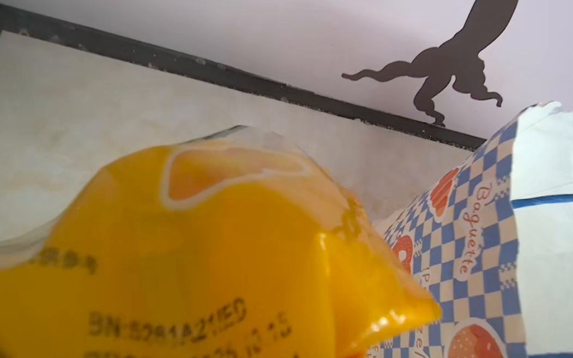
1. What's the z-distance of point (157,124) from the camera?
Approximately 17.5 inches.
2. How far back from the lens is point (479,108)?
Approximately 22.2 inches.
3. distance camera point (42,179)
Approximately 15.2 inches.
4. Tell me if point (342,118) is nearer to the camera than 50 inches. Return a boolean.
True
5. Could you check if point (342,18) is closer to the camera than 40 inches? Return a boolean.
True
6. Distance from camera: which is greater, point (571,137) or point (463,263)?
Point (571,137).
